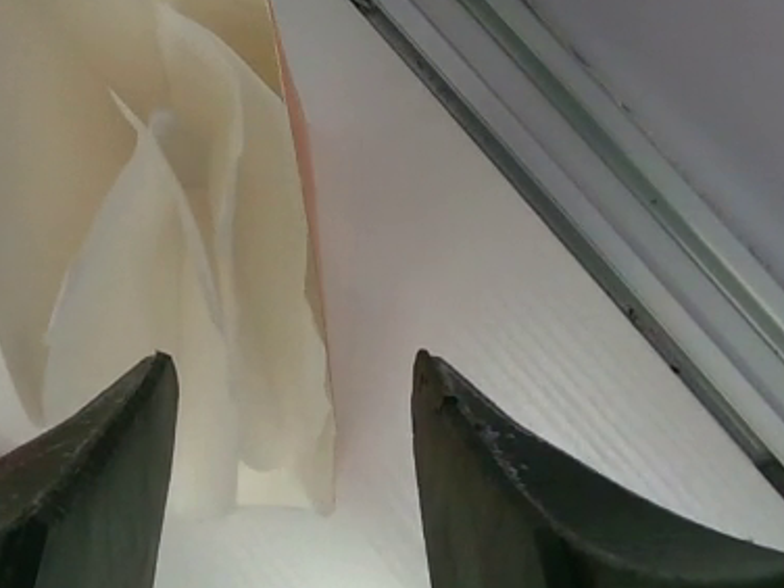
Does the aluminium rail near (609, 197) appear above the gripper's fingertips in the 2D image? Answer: yes
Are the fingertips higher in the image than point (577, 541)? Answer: yes
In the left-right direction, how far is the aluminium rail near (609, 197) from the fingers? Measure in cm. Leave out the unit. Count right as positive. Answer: 10.3
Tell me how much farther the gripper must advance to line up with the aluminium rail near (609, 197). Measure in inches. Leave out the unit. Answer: 4.4
